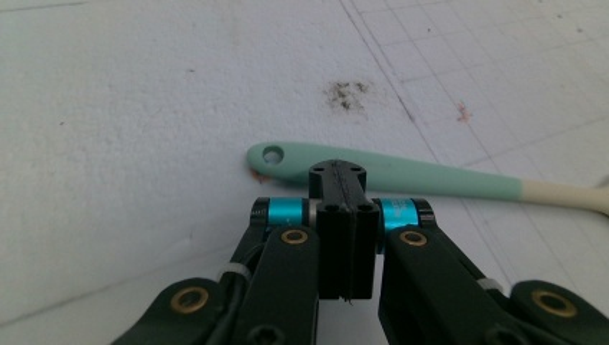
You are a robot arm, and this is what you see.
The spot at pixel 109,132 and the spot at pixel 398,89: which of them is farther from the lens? Comparing the spot at pixel 398,89 and the spot at pixel 109,132, the more distant object is the spot at pixel 398,89.
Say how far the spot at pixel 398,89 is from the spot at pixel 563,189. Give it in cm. The distance from the spot at pixel 398,89 to the spot at pixel 563,189 is 8.4 centimeters.
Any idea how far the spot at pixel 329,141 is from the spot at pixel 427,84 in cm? The real-world distance between the spot at pixel 329,141 and the spot at pixel 427,84 is approximately 6.2 centimeters.
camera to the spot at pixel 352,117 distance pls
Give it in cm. The spot at pixel 352,117 sits 13.7 centimeters from the camera.
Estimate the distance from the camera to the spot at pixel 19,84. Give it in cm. From the lens, the spot at pixel 19,84 is about 12.1 centimeters away.
